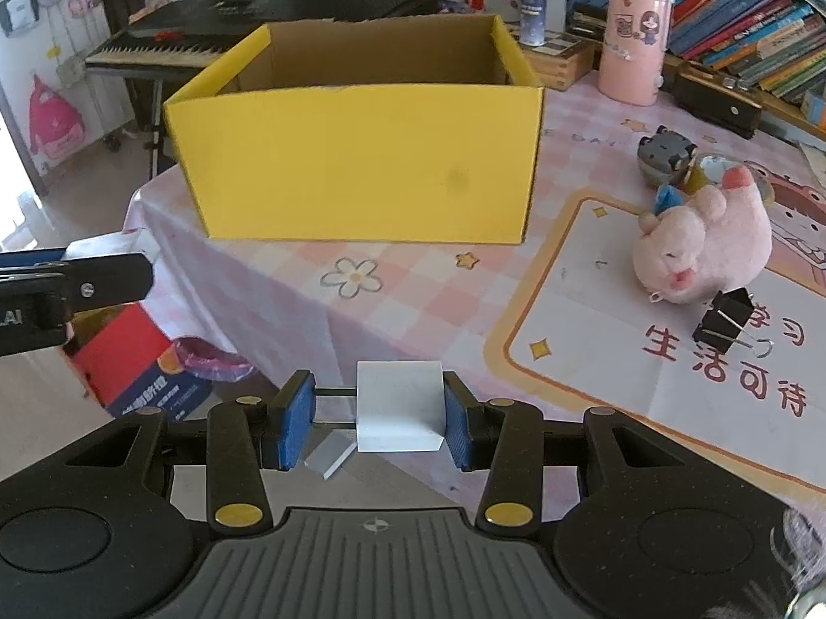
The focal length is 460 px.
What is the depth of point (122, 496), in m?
0.055
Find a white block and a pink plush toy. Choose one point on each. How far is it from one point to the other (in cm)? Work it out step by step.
White block: pixel (397, 395), depth: about 12.9 cm
Pink plush toy: pixel (702, 248), depth: about 22.7 cm
Offset across the image: about 19.8 cm
Depth offset = 22.7 - 12.9 = 9.8 cm
Total distance = sqrt(offset across the image^2 + depth offset^2) = sqrt(19.8^2 + 9.8^2) = 22.1 cm
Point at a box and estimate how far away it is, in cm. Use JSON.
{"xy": [418, 142], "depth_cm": 26.9}
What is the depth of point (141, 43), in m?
0.924
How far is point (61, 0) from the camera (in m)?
1.639
